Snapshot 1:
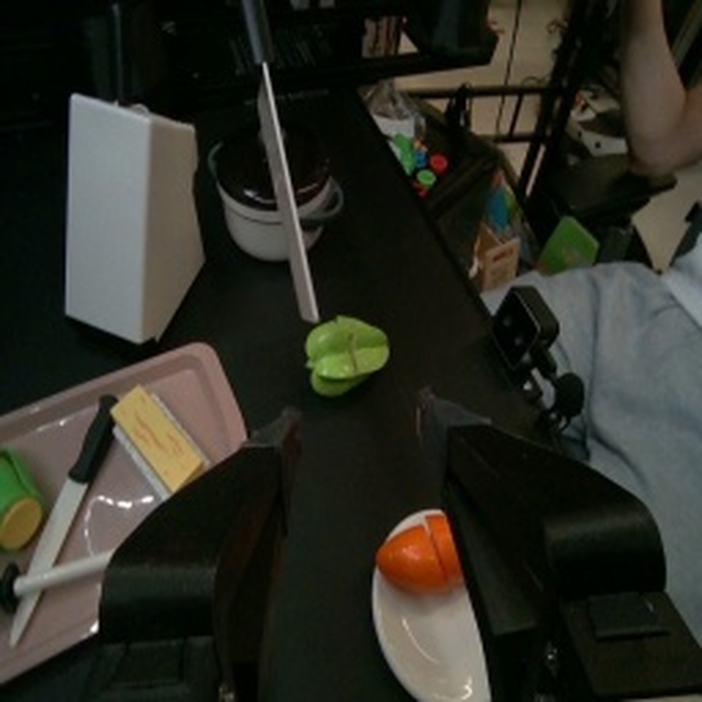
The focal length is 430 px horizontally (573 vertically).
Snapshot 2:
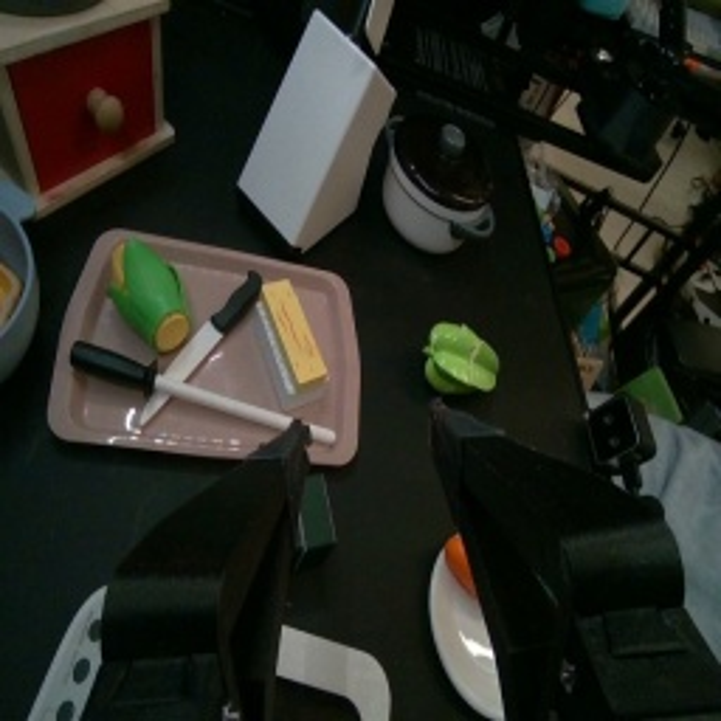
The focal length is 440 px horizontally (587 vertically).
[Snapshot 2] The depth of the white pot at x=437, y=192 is 453 mm.
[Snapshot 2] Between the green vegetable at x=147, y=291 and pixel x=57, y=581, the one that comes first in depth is pixel x=57, y=581.
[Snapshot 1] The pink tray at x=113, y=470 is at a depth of 327 mm.
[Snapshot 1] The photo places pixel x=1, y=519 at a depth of 281 mm.
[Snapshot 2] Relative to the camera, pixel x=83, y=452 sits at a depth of 298 mm.
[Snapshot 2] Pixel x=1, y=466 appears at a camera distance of 280 mm.
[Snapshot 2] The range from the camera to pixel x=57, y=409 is 294 mm.
